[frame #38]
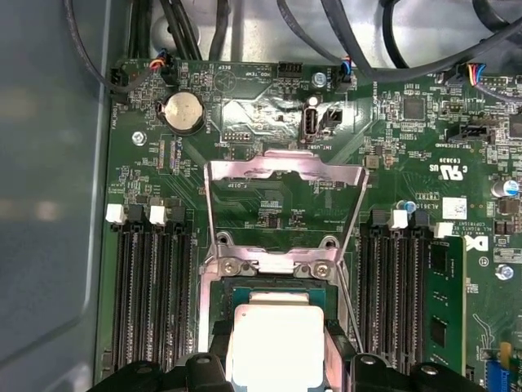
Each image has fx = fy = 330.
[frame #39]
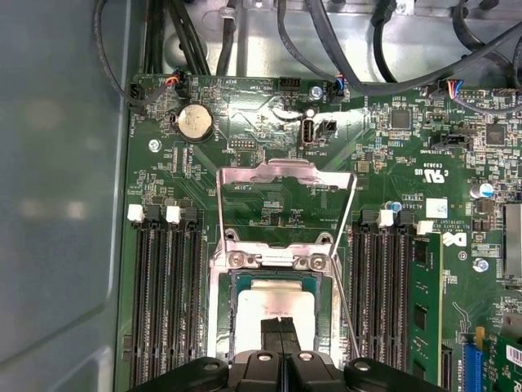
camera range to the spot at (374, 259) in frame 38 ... 16.5 centimetres.
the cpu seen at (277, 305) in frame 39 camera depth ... 17.8 centimetres.
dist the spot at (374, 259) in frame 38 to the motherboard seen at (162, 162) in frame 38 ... 12.1 centimetres.
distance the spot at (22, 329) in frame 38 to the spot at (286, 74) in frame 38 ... 16.1 centimetres.
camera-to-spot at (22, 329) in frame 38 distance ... 11.6 centimetres.
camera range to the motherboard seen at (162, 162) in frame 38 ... 17.0 centimetres.
